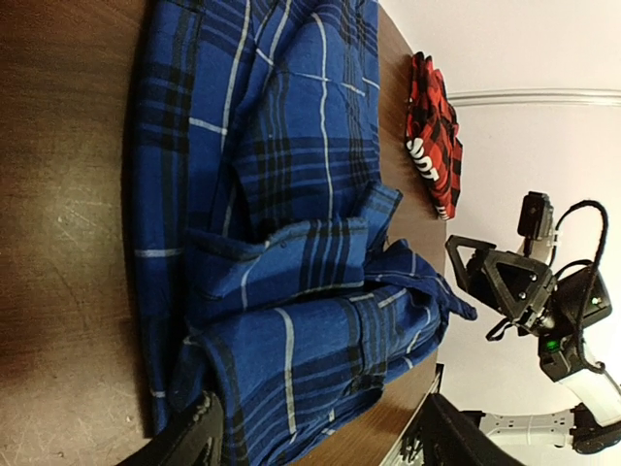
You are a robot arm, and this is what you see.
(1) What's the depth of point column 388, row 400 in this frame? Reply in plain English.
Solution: It's 44.1 centimetres away.
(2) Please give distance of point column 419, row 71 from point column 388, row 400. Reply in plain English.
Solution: Just about 52.2 centimetres.
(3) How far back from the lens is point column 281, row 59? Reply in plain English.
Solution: 17.7 centimetres from the camera.
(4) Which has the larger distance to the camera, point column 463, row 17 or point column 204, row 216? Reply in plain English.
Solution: Point column 463, row 17, by depth.
